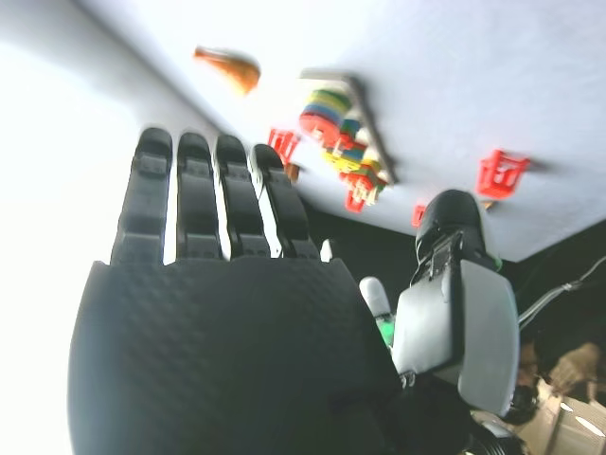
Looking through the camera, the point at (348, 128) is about 35 cm away.
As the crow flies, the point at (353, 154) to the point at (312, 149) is 12 cm.
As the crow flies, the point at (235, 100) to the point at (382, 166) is 23 cm.
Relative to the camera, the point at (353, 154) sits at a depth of 39 cm.
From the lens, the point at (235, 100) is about 43 cm away.
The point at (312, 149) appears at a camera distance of 49 cm.
